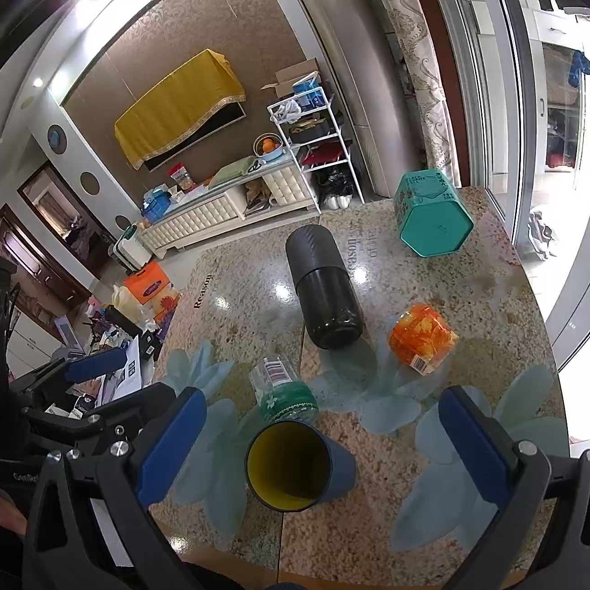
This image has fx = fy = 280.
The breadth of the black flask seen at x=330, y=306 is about 6.9 cm.
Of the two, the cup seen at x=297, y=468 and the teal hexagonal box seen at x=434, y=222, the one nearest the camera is the cup.
